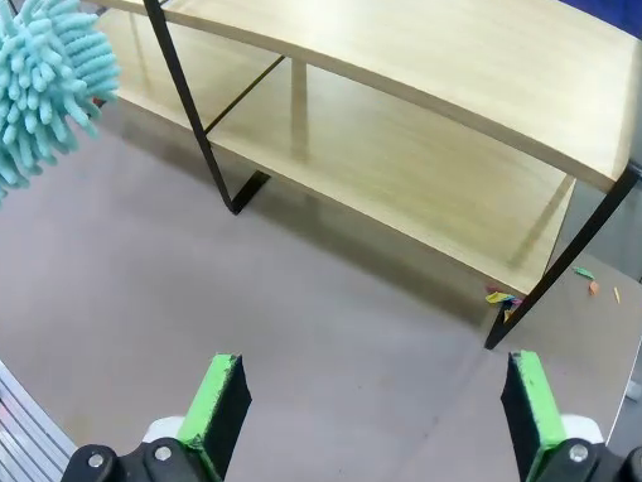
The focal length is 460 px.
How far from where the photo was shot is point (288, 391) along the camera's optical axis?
20.57 inches

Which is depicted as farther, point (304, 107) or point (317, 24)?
point (304, 107)

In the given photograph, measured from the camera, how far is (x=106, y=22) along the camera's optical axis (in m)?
0.680

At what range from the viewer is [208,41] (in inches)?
24.21

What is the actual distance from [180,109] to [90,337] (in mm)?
334

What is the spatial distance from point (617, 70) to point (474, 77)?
5.12 inches

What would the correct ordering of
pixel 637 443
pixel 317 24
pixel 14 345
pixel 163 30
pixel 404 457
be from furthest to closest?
1. pixel 637 443
2. pixel 14 345
3. pixel 404 457
4. pixel 163 30
5. pixel 317 24

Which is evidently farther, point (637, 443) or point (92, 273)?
point (637, 443)

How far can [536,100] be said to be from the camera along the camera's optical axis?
271mm

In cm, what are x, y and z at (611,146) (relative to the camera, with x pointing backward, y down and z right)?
(-25.0, -6.2, 18.8)

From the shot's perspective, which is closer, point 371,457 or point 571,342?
point 371,457

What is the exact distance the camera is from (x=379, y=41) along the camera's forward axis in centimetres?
30.7

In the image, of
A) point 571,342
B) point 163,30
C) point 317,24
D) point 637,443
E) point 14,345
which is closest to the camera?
point 317,24

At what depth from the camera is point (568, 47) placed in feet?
0.980

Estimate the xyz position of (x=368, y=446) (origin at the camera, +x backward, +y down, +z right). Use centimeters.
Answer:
(-48.3, 23.5, 5.2)

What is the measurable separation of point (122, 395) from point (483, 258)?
468 millimetres

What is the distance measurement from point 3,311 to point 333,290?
0.532 meters

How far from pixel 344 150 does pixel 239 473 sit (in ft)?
1.272

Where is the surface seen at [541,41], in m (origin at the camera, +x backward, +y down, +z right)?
(-0.303, -0.158, 0.170)

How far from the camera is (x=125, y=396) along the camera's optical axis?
530 millimetres

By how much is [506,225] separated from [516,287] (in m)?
0.067

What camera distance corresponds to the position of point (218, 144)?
50.6cm

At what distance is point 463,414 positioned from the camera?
1.606 ft
